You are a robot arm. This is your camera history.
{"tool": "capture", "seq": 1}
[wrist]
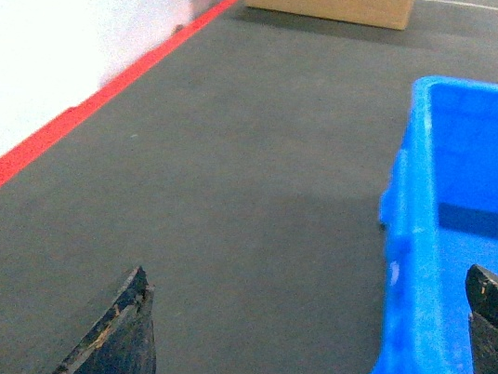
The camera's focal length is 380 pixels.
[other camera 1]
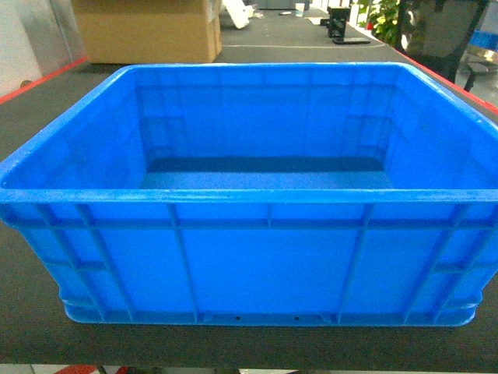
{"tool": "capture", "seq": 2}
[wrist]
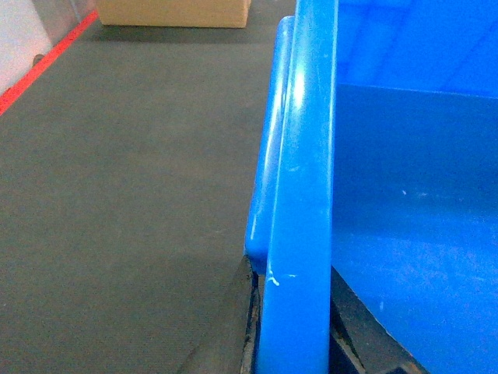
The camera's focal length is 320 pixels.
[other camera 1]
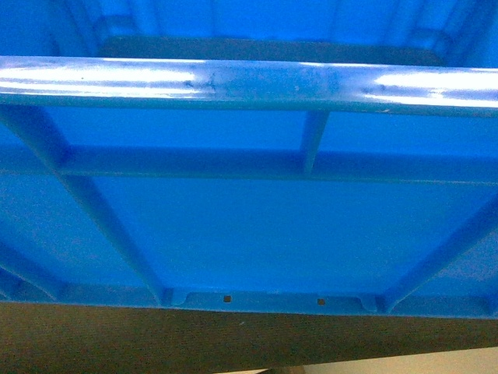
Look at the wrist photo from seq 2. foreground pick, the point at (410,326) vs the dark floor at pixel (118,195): The point at (410,326)
